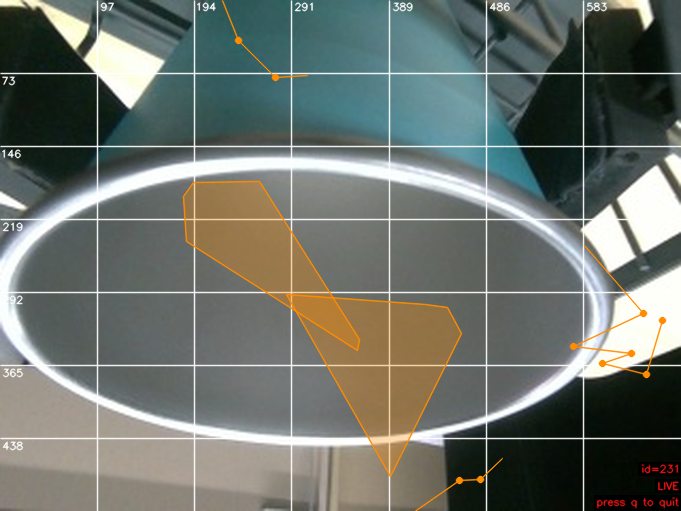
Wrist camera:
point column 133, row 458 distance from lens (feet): 4
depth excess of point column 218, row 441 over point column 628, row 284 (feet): 4
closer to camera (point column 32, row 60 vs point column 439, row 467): point column 32, row 60
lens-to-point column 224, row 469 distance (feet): 4
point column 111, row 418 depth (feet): 4
